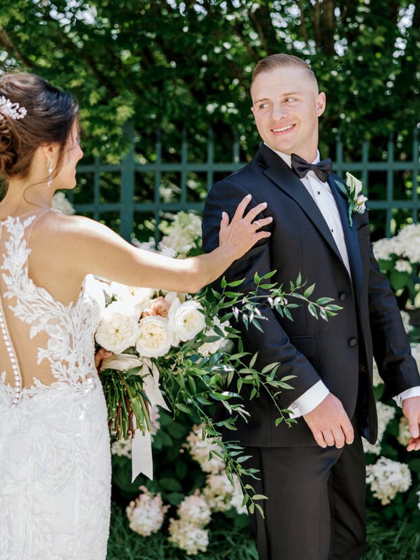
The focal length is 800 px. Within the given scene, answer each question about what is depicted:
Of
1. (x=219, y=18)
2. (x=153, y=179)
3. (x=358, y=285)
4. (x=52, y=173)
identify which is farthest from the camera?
(x=153, y=179)

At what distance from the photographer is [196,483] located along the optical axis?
4366mm

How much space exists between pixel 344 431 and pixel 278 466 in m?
0.27

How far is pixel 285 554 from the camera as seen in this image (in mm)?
2683

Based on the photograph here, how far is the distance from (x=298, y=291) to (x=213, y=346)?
13.8 inches

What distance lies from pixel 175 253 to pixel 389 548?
2.36m

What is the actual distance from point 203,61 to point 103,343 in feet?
11.6

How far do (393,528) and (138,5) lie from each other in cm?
347

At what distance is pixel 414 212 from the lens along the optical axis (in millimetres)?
5276

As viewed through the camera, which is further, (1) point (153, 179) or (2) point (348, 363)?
(1) point (153, 179)

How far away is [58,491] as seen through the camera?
231 centimetres

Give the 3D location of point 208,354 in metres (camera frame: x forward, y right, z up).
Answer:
(2.60, -0.01, -0.24)

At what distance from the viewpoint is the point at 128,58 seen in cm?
571

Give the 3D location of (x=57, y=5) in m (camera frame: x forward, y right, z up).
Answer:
(5.17, -0.97, 1.75)

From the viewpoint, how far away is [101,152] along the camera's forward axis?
200 inches

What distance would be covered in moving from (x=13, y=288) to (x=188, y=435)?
2327 millimetres

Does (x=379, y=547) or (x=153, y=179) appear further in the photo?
(x=153, y=179)

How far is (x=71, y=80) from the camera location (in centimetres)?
484

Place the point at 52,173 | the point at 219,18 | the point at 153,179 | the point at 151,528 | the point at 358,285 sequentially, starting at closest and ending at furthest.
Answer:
the point at 52,173 → the point at 358,285 → the point at 151,528 → the point at 219,18 → the point at 153,179

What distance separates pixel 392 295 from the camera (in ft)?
10.3

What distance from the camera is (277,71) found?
286 centimetres

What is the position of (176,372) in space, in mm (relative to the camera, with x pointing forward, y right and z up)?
(2590, -109, -300)

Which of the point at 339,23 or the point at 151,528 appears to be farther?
the point at 339,23
